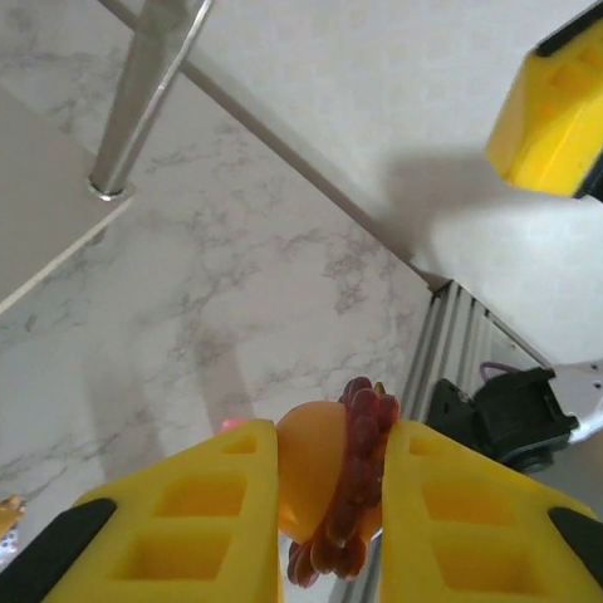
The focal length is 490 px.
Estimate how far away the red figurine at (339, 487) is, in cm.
8.2
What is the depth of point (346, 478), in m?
0.080
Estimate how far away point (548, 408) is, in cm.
43.5
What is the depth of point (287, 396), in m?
0.466
